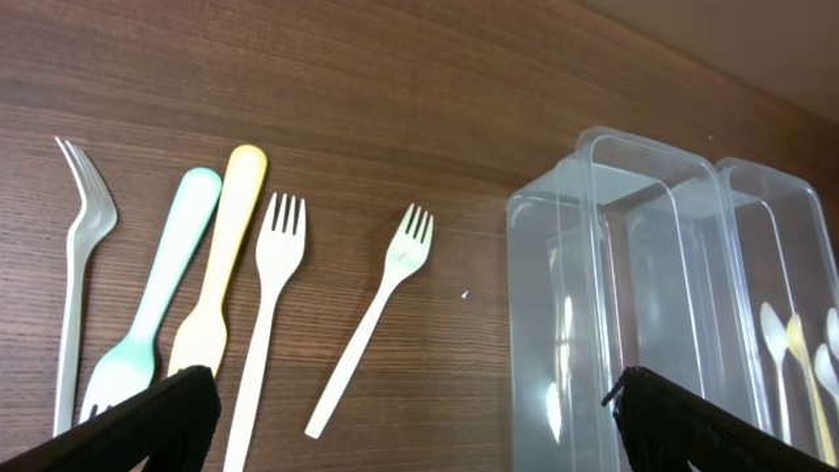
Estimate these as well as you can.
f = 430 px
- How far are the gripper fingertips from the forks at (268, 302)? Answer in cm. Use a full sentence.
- The gap from the gripper tips to the forks at (268, 302) is around 18 centimeters.
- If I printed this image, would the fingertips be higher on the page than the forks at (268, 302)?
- No.
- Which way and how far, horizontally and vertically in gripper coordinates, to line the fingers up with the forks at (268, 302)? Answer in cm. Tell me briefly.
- It's 9 centimeters to the left and 7 centimeters down.
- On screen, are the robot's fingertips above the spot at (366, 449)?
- Yes.
